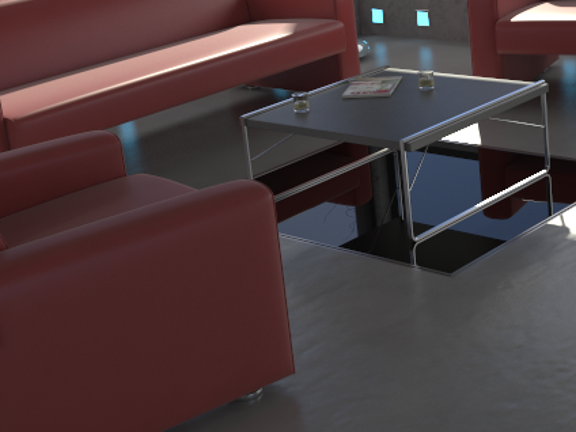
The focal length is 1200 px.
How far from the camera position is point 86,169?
4352 mm

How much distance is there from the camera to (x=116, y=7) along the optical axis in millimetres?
6799

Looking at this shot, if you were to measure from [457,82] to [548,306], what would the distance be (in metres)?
1.69

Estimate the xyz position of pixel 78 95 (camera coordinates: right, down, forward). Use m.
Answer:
(-0.99, -0.57, 5.75)

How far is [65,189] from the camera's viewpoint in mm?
4326

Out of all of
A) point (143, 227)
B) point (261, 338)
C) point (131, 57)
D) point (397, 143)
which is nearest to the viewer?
point (143, 227)

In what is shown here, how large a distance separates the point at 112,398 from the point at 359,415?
728mm

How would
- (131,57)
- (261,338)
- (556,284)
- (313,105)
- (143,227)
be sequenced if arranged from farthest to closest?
(131,57)
(313,105)
(556,284)
(261,338)
(143,227)

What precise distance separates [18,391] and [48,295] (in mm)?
265

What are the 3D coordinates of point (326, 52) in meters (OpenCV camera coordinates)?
(0.22, -0.93, 6.83)

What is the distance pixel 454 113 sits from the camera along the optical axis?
5066 mm

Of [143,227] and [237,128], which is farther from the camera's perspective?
[237,128]

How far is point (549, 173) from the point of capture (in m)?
5.50

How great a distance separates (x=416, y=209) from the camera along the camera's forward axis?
524 cm

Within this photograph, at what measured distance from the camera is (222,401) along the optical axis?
12.1 feet

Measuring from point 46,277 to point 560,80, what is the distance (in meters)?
4.54

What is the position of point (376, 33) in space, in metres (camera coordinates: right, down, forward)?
(0.67, -1.37, 8.96)

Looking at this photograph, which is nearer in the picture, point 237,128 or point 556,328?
point 556,328

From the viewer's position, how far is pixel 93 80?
601 centimetres

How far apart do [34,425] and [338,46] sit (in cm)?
401

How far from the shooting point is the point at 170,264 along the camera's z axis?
3.46m

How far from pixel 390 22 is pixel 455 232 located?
4180mm

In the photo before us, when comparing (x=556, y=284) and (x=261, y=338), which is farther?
(x=556, y=284)
